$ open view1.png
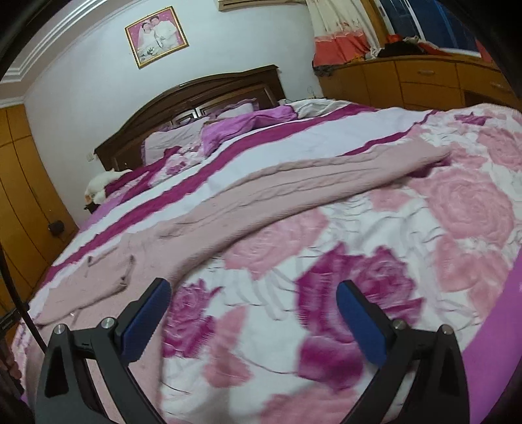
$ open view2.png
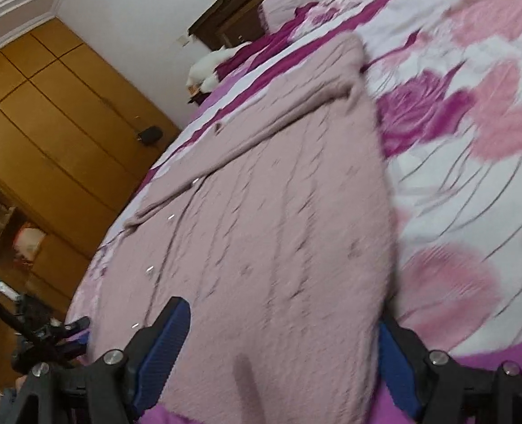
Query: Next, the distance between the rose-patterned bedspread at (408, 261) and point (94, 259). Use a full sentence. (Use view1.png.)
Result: As the crow flies, the rose-patterned bedspread at (408, 261) to point (94, 259) is 23.4 inches.
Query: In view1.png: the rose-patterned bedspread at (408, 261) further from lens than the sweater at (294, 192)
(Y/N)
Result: N
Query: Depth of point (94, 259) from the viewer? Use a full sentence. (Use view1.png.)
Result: The camera is separated from point (94, 259) by 15.5 inches.
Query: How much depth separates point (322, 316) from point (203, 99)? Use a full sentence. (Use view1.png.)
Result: The extra depth of point (203, 99) over point (322, 316) is 60.8 inches.
